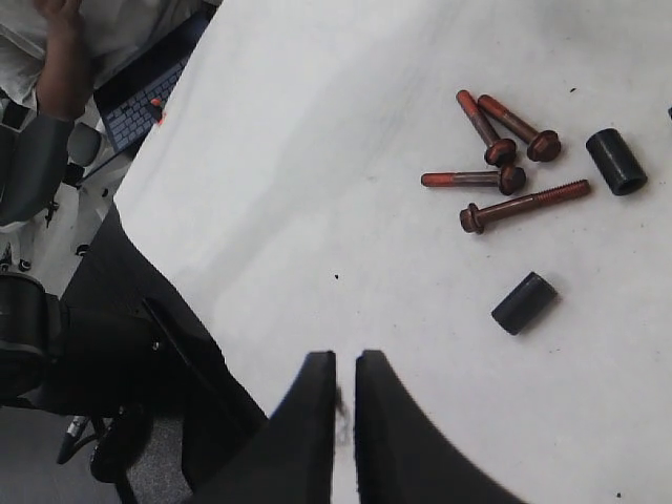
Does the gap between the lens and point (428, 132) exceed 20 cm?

Yes

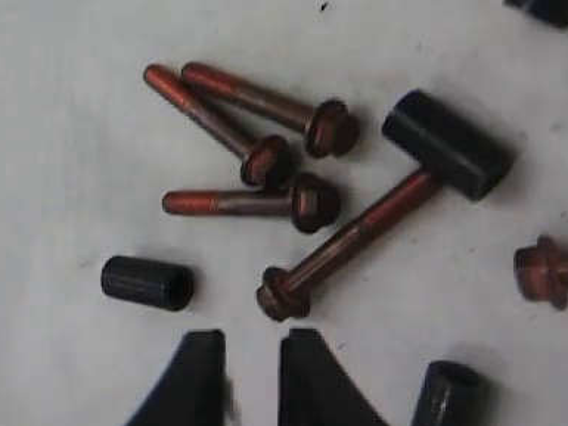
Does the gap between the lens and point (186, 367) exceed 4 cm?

Yes

